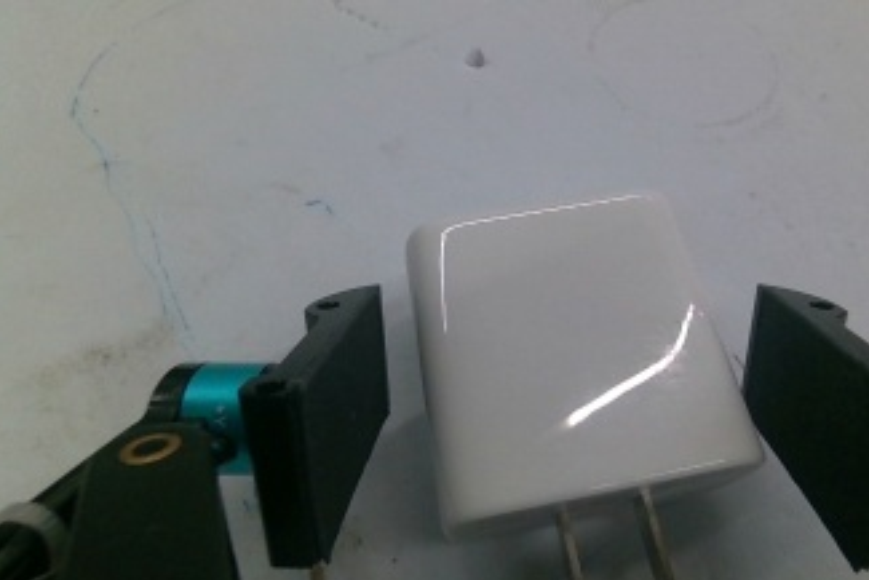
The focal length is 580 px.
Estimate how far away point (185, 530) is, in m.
0.05
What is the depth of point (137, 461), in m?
0.06
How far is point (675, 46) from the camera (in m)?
0.16
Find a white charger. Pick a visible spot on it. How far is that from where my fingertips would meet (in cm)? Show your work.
Where the fingertips would meet: at (566, 359), depth ≈ 11.4 cm
White charger: at (589, 412), depth ≈ 8.6 cm
Ahead = object depth − fingertip depth = 8.6 − 11.4 = -2.8 cm
Right of the fingertips ≈ 0.1 cm
Down from the fingertips ≈ 0.6 cm
Straight-line distance = √(ahead² + right² + down²) = √((-2.8)² + 0.1² + 0.6²) = 2.9 cm
